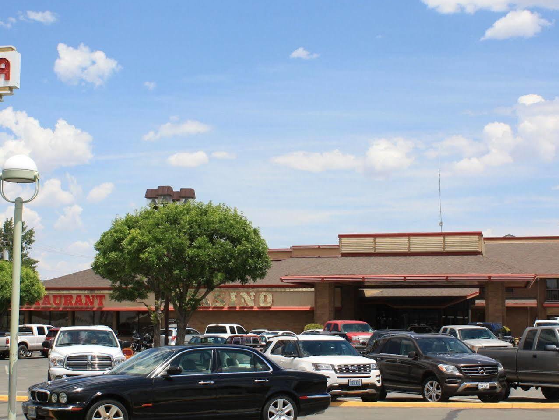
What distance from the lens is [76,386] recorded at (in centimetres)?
1283

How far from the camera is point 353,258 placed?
2082 inches

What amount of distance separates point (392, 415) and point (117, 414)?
6654mm

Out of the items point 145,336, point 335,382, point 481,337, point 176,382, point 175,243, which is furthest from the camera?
point 145,336

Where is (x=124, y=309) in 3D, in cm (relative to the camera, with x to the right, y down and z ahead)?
(-1081, 692, 6002)

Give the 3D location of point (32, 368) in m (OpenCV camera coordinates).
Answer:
(-10.60, 6.81, 36.72)

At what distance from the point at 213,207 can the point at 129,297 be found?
26.4ft

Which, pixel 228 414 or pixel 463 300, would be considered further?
pixel 463 300

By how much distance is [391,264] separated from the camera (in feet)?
164

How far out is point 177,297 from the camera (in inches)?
1792

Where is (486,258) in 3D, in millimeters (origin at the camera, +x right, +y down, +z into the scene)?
(12151, 2815, 51396)

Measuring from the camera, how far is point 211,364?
45.7 ft

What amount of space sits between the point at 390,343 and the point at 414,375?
1522 millimetres

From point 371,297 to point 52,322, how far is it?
76.0 ft

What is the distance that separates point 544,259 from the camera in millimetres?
62672

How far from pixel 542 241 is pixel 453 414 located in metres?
52.2

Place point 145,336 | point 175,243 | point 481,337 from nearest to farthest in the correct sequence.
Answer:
point 481,337, point 175,243, point 145,336

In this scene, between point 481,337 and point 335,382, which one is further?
point 481,337

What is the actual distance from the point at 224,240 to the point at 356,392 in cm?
2542

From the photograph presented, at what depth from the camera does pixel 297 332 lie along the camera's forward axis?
178 ft

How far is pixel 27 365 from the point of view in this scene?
39646mm

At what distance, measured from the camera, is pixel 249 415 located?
13866mm

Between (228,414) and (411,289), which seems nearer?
(228,414)
